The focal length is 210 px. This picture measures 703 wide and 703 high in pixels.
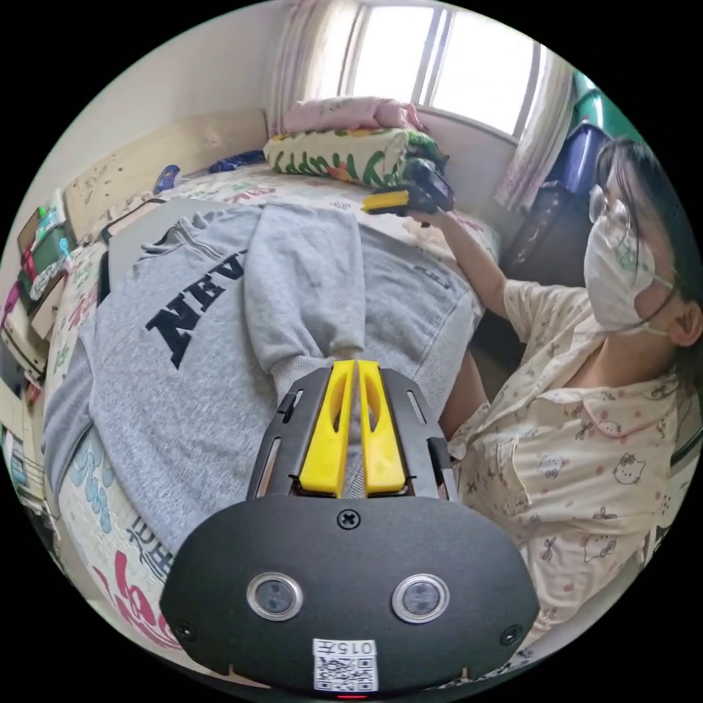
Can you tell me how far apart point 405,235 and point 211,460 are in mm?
844

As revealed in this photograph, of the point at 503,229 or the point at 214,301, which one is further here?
the point at 503,229

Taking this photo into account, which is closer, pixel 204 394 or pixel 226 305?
pixel 204 394

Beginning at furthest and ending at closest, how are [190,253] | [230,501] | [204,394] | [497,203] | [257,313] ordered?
[497,203] > [190,253] > [257,313] > [204,394] > [230,501]

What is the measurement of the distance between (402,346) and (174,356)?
42.9cm

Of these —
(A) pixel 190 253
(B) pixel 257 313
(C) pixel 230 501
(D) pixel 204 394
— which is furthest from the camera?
(A) pixel 190 253

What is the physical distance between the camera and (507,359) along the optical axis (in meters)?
1.41

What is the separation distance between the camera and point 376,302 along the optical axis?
1.364 feet

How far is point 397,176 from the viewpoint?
36.85 inches

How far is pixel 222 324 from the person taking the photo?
13.49 inches

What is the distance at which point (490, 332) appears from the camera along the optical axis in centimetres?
138.3

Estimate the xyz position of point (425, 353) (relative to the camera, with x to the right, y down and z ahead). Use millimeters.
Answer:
(126, -11, 363)

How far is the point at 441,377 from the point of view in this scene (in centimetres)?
35.9

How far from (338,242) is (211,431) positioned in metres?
0.55

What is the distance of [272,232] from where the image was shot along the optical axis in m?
0.52

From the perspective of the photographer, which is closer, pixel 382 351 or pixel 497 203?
pixel 382 351

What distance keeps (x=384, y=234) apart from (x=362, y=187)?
83.8cm

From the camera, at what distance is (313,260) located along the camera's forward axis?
471 mm

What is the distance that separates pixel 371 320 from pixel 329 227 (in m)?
0.41

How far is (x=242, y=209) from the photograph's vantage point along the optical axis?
0.62 meters

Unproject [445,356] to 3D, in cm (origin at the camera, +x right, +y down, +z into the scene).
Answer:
(17.5, -0.4, 38.1)

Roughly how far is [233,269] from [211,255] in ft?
0.41

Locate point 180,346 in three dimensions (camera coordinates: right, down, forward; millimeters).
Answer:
(-333, -23, 305)
